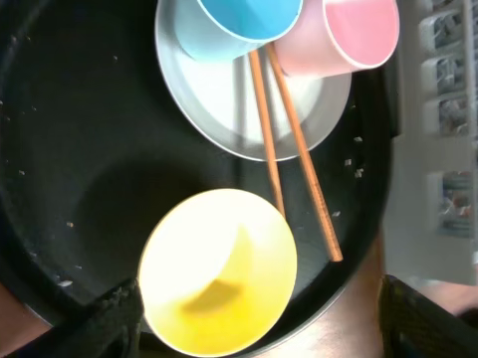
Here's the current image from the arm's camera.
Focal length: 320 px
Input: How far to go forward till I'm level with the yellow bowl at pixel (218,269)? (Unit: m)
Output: The yellow bowl at pixel (218,269): 0.145 metres.
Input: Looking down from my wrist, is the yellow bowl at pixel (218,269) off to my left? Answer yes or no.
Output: Yes
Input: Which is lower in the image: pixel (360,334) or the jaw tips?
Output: In the image, pixel (360,334) appears lower than the jaw tips.
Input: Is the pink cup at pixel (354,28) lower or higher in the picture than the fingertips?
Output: In the picture, the pink cup at pixel (354,28) appears higher than the fingertips.
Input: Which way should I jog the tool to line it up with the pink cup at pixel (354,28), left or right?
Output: Right for the pink cup at pixel (354,28).
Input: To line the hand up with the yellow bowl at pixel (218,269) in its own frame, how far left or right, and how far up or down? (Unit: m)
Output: It's 0.037 metres to the left and 0.120 metres down.
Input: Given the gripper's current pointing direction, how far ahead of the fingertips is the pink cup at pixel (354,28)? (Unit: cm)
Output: Roughly 23.9 centimetres.
